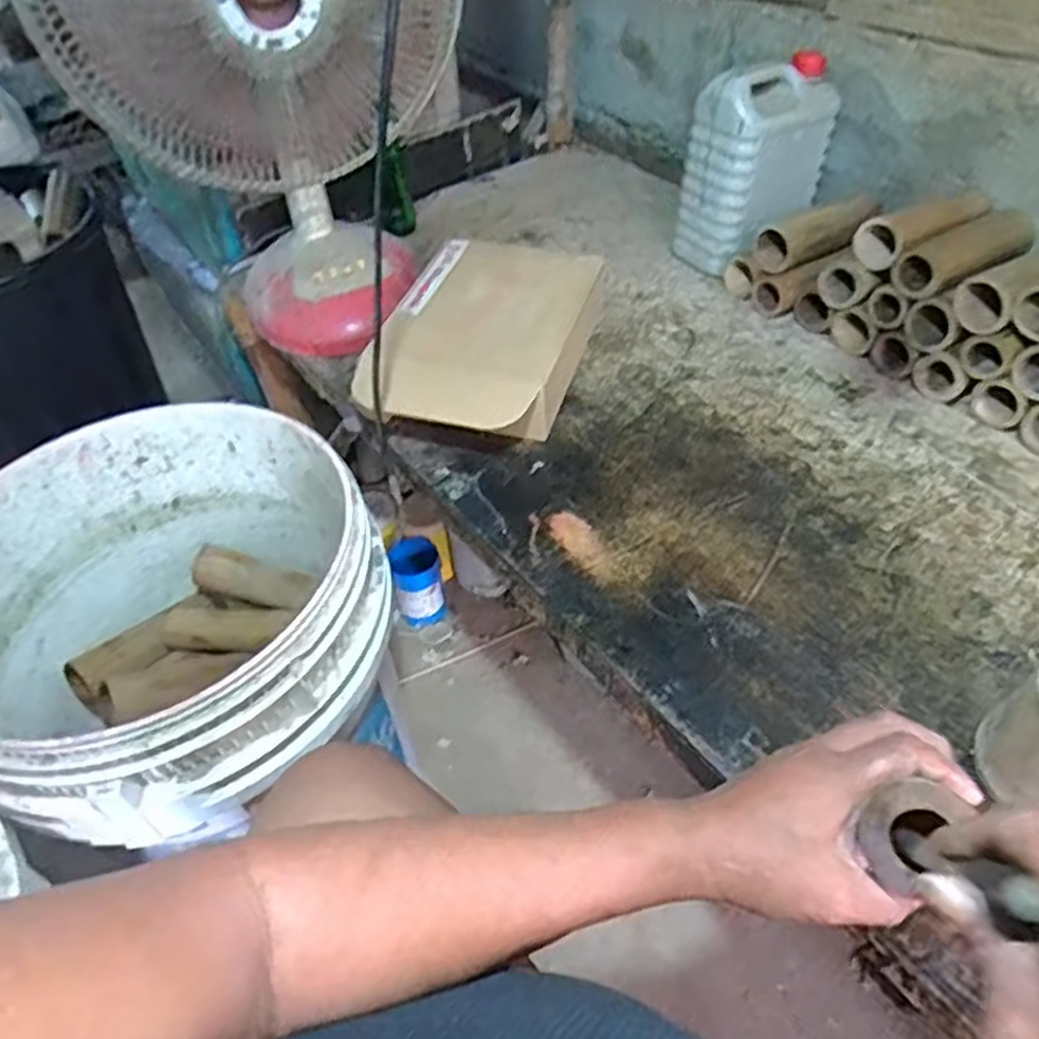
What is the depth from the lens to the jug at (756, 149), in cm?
100.8
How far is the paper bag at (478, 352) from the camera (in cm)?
87.7
